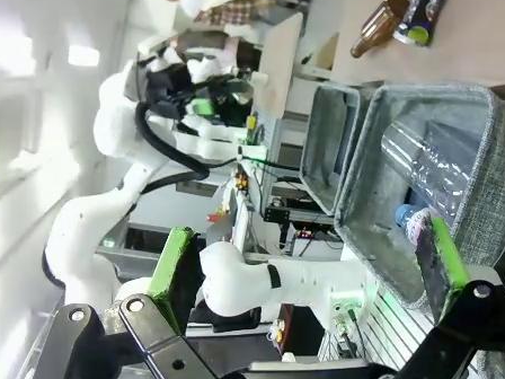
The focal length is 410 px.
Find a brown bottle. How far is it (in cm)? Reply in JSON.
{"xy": [377, 32], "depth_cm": 74.1}
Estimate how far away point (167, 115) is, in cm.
70.3
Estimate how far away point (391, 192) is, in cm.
61.3
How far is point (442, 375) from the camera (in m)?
0.078
